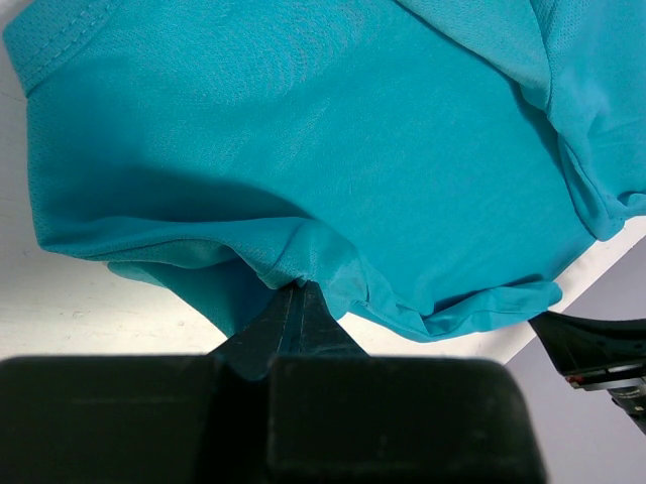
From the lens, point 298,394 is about 3.3 cm away.
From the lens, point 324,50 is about 15.2 cm away.
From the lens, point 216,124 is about 15.4 cm away.
